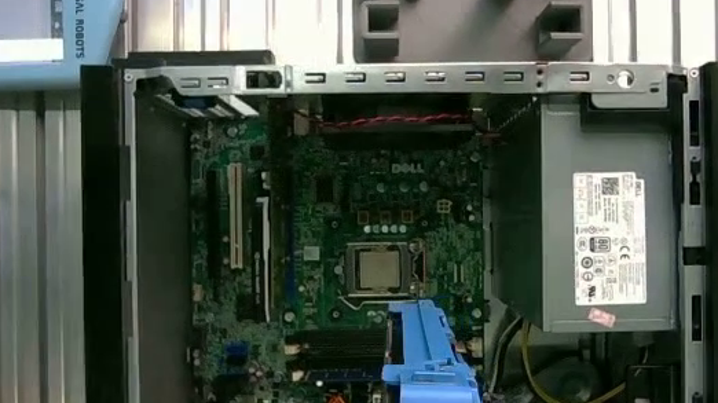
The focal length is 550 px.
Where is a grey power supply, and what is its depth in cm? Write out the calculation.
Position in the image: (601, 226)
Opposite edges: (587, 113), (587, 330)
Apparent span = 330 - 113 = 217 px
Physical span ≈ 12.6 cm
Depth = focal length × physical span / apparent span = 550 × 12.6 / 217 = 31.9 cm
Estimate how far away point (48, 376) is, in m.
0.468
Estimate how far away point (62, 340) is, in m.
0.468
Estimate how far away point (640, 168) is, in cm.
31.9
